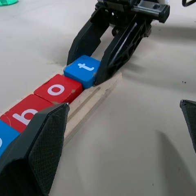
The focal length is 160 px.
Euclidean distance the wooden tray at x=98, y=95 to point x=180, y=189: 4 inches
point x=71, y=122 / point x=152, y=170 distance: 3 inches
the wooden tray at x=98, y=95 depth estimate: 6 inches
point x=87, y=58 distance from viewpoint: 7 inches
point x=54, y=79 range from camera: 6 inches
